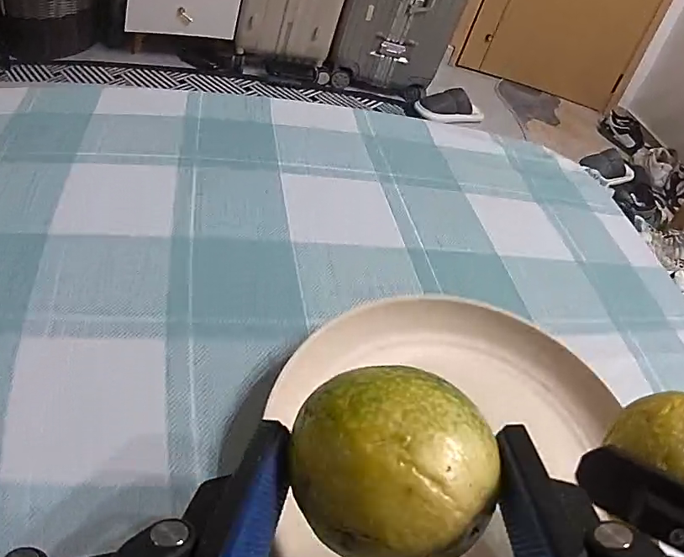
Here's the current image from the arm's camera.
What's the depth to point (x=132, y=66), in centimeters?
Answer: Maybe 159.6 cm.
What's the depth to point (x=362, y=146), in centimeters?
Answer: Maybe 49.2 cm.
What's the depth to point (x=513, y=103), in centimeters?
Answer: Maybe 224.3 cm.
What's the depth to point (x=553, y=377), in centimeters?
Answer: Maybe 31.4 cm.
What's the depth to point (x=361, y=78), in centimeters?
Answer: Maybe 176.5 cm.
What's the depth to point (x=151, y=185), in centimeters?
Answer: Maybe 37.9 cm.
